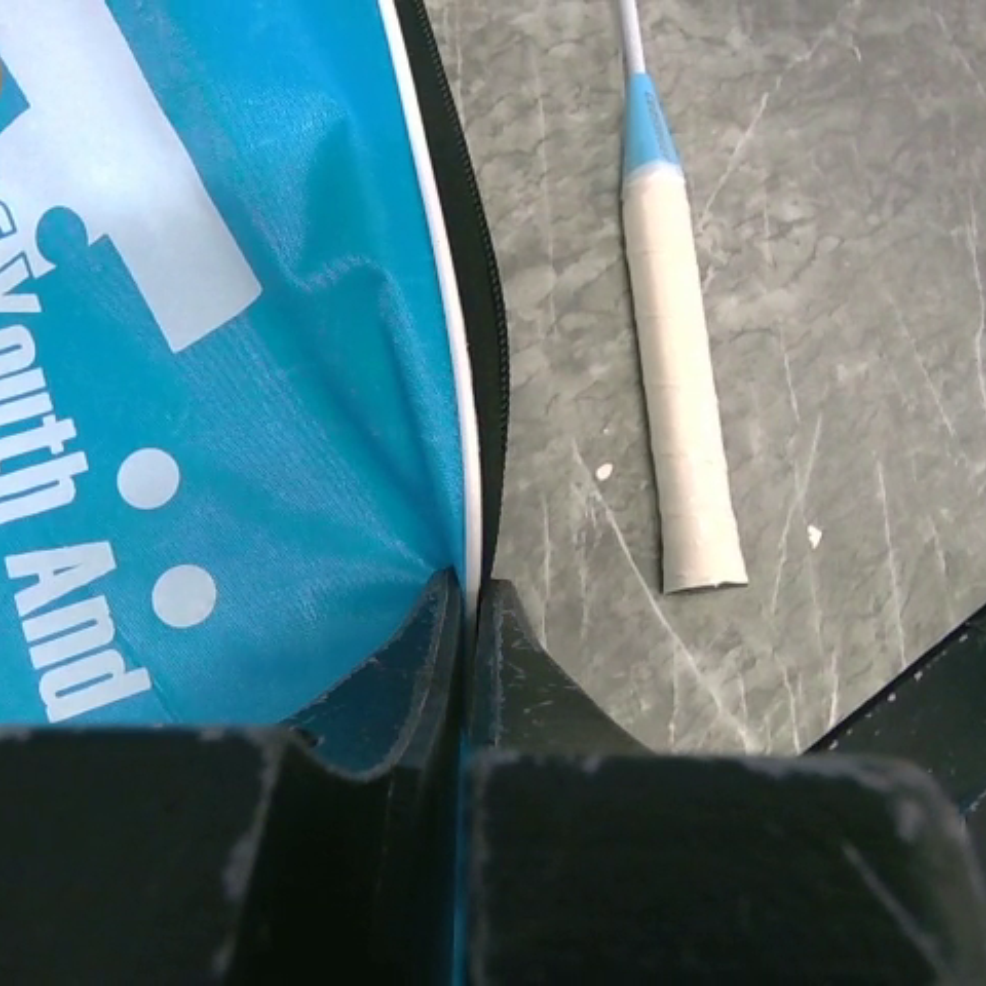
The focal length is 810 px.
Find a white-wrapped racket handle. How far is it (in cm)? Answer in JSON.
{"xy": [701, 533], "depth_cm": 28.1}
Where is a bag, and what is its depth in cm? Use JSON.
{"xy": [183, 329], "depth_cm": 16.2}
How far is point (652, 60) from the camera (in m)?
0.343
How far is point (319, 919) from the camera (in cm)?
4.7
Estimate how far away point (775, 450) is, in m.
0.336
